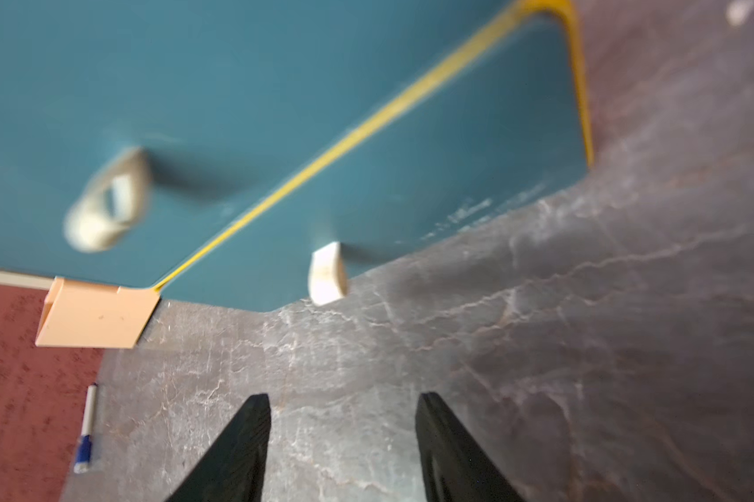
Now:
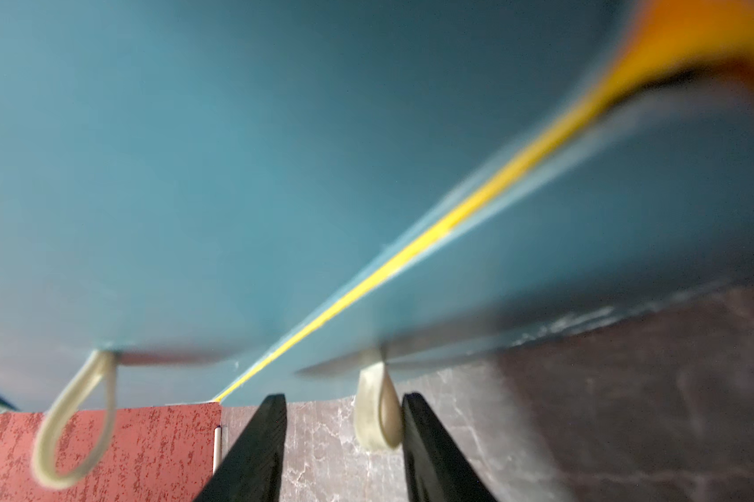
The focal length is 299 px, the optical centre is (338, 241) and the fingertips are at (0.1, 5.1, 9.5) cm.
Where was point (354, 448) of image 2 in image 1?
[278, 349]
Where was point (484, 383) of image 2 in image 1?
[398, 270]
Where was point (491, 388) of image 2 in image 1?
[403, 272]
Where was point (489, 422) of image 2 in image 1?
[398, 295]
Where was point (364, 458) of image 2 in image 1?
[287, 354]
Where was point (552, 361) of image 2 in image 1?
[445, 246]
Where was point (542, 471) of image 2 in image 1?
[430, 315]
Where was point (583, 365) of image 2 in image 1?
[463, 244]
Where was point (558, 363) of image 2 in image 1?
[449, 246]
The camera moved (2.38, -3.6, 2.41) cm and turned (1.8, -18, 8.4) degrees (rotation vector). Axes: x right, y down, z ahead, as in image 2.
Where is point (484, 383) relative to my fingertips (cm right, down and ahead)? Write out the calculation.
In image 1: (398, 270)
Lens distortion: small
Corrected for the turn = (398, 270) rotated by (-1.8, 18, -8.4) degrees = (511, 266)
Parallax in y = 266 - 383 = -117 px
Pixels from centre = 266 - 241 = 25 px
Depth = (focal length · move down - pixels from centre · move ahead) / parallax = (299 · (-3.6) - 25 · 2.41) / (-117) = (-1076.4 - 60.25) / (-117) = -1136.65 / (-117) = 9.7 cm
Right of the camera ≈ 4.8 cm
Down from the camera ≈ 4.3 cm
From the fingertips = (right, down, depth) - fingertips = (4.8, 4.3, 9.7) - (0.1, 5.1, 9.5) = (4.7, -0.8, 0.2) cm
Between the fingers? maybe
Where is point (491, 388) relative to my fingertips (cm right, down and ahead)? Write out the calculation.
In image 1: (403, 272)
Lens distortion: small
Corrected for the turn = (403, 272) rotated by (-1.8, 18, -8.4) degrees = (518, 268)
Parallax in y = 268 - 388 = -120 px
Pixels from centre = 268 - 241 = 27 px
Depth = (focal length · move down - pixels from centre · move ahead) / parallax = (299 · (-3.6) - 27 · 2.41) / (-120) = (-1076.4 - 65.07) / (-120) = -1141.47 / (-120) = 9.5 cm
Right of the camera ≈ 4.9 cm
Down from the camera ≈ 4.4 cm
From the fingertips = (right, down, depth) - fingertips = (4.9, 4.4, 9.5) - (0.1, 5.1, 9.5) = (4.8, -0.7, 0.0) cm
Between the fingers? maybe
